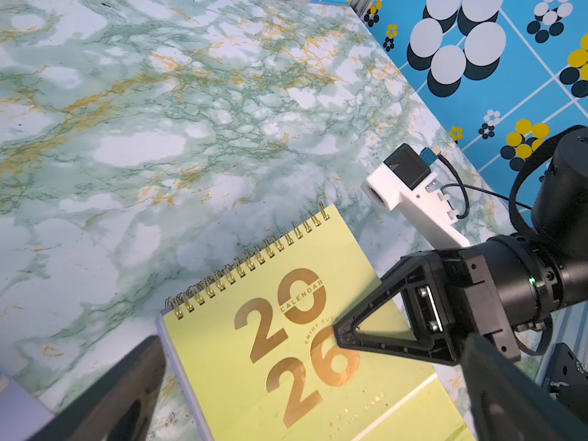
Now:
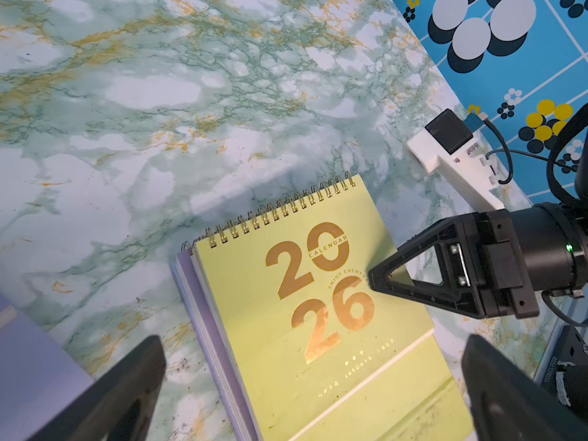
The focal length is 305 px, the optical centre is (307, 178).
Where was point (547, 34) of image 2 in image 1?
[518, 59]
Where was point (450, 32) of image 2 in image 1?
[428, 59]
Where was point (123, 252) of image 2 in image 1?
[112, 310]
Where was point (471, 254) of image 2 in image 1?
[441, 296]
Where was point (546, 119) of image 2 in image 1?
[524, 138]
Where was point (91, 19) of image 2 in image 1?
[79, 84]
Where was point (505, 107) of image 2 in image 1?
[485, 128]
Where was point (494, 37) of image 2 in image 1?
[469, 63]
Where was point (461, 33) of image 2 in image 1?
[438, 60]
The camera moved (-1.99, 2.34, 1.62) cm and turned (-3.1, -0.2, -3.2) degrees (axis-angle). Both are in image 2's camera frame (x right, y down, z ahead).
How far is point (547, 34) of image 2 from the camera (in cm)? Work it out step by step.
Same point in image 1: (518, 59)
Lens distortion: small, but non-square pixels can throw off triangulation
Depth by eye: about 56.8 cm
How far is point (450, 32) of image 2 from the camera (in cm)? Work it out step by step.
Same point in image 1: (428, 59)
Lens distortion: small, but non-square pixels can throw off triangulation
Depth by eye: about 69.2 cm
